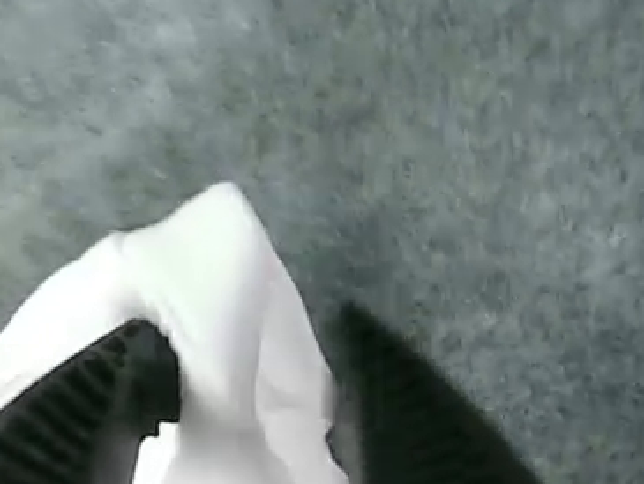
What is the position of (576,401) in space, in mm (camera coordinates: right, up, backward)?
(51, -32, -172)

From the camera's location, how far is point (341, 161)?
0.539 feet

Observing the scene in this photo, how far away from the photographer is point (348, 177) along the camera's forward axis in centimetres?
16.5

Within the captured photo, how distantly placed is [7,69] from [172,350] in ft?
0.251

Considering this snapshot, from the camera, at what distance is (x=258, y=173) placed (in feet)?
0.544

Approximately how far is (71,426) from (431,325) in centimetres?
8.8

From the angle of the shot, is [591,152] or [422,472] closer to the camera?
[422,472]

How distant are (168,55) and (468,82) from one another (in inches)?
2.37

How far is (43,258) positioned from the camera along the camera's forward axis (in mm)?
172

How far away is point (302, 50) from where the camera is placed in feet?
0.525

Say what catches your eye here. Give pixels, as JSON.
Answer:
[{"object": "white shirt", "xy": [221, 285]}]

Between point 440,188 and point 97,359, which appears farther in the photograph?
point 440,188

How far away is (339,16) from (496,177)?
44 millimetres

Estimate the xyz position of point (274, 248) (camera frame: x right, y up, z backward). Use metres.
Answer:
(-0.010, -0.001, -0.167)

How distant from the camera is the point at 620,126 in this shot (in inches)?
6.33

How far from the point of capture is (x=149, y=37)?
0.161 m

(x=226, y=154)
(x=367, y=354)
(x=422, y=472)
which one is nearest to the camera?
(x=422, y=472)

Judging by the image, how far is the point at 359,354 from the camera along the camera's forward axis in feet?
0.415
